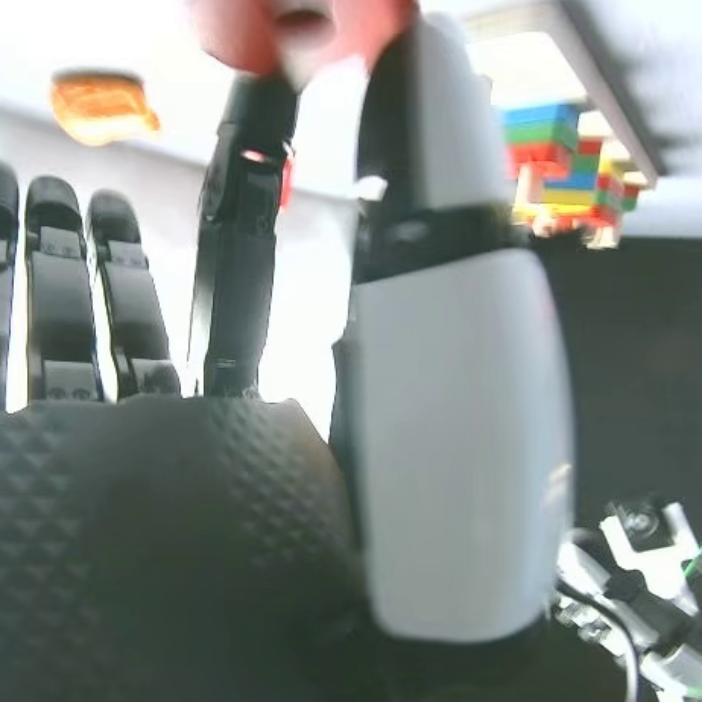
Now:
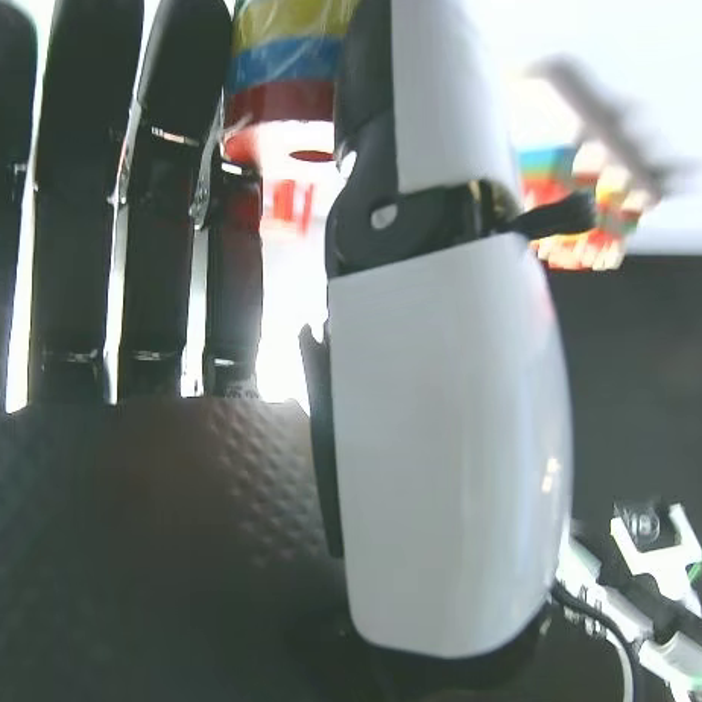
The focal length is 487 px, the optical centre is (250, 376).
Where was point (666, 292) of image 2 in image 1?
[659, 276]
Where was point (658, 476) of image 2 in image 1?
[646, 463]
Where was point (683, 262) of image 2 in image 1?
[677, 245]
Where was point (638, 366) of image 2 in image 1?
[629, 352]
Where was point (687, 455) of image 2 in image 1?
[676, 442]
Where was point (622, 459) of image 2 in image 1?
[610, 446]
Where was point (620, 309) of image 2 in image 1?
[612, 293]
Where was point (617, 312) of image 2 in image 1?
[609, 296]
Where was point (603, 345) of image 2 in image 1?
[594, 330]
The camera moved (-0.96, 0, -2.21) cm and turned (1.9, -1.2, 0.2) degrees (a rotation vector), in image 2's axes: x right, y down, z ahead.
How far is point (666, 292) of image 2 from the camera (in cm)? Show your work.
In image 1: (659, 276)
Lens distortion: too large to triangulate
Depth ≈ 65.7 cm
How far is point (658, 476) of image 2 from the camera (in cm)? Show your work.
In image 1: (646, 463)
Lens distortion: too large to triangulate
Depth ≈ 67.4 cm
